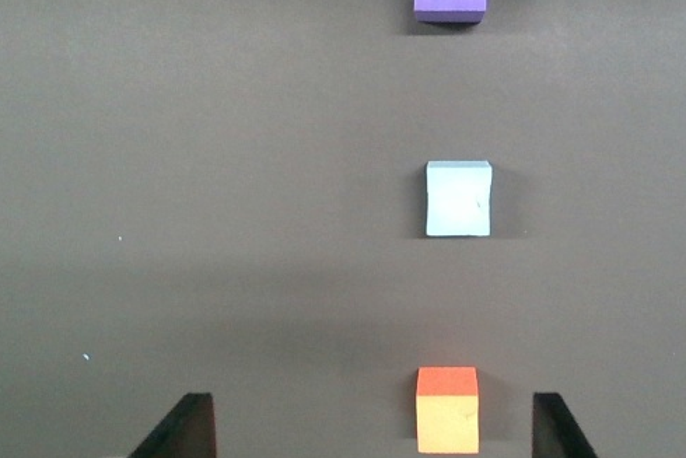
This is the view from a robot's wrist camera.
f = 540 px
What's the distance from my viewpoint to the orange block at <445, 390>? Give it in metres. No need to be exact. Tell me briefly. Its depth is about 0.53m.
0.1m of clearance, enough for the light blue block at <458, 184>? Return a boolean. true
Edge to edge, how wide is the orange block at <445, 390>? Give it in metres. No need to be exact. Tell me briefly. Just about 0.06m.
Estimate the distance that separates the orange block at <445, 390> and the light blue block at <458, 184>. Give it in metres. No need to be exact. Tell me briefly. Looks like 0.21m.
